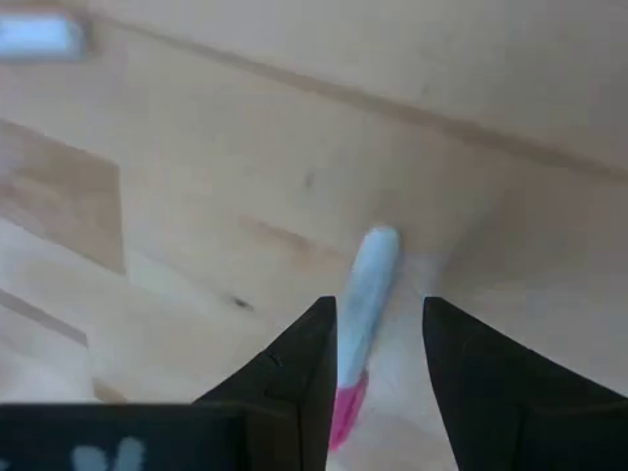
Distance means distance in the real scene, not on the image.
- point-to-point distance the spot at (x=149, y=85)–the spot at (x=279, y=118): 4 cm
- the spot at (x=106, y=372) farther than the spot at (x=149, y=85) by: 8 cm
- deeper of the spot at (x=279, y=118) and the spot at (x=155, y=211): The spot at (x=155, y=211)
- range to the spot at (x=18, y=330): 23 cm
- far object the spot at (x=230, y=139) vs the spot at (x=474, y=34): The spot at (x=230, y=139)
